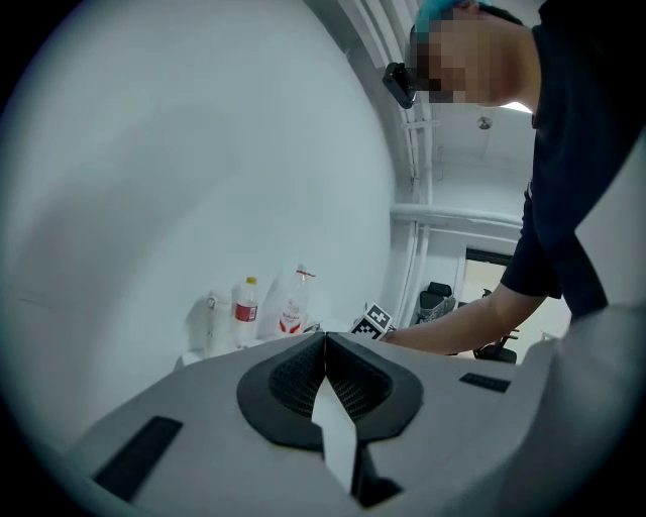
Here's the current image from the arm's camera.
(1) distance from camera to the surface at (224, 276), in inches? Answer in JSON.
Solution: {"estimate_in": 15.4}
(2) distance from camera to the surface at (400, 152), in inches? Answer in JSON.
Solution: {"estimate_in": 78.9}
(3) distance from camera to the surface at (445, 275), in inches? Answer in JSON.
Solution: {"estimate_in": 73.4}
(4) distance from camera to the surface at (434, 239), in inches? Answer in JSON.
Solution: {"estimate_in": 77.8}
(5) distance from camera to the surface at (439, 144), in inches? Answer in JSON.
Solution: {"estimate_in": 68.6}
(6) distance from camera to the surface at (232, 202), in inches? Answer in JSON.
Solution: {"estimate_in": 14.9}
